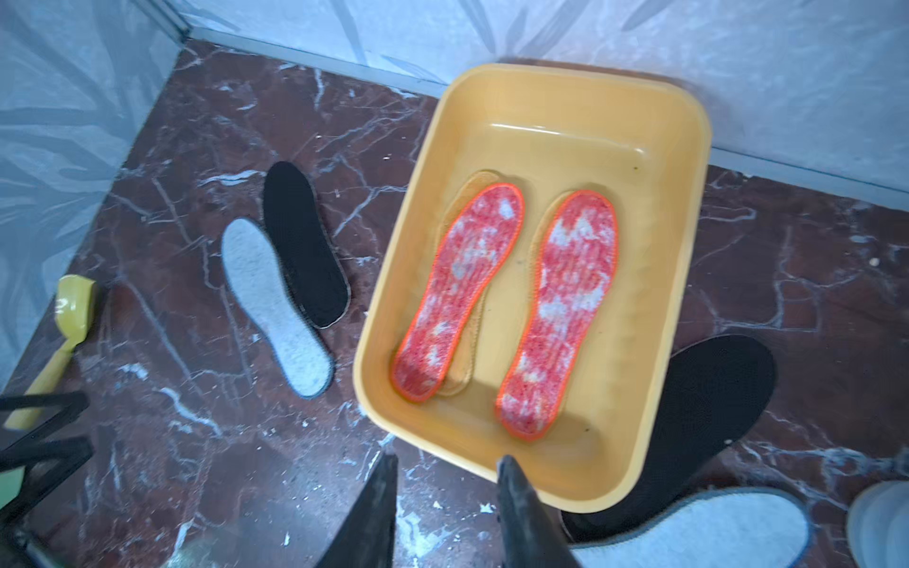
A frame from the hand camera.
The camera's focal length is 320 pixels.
### I'd like to know the vertical offset, gripper frame, from my fingers' line to the yellow box at 613,135. Give it in inches. Round it. Number only. Positive means down.
-3

### How far are the pincers' tips from the red mottled insole at 475,247 (inches)? Round it. Number only.
11

### Compared with the jaws, is the yellow box at 613,135 on the left or the right?
right

### Along the gripper's pointing direction, would the yellow box at 613,135 lie beyond a 30 in advance? Write 1 for yes and 0 for no.
0

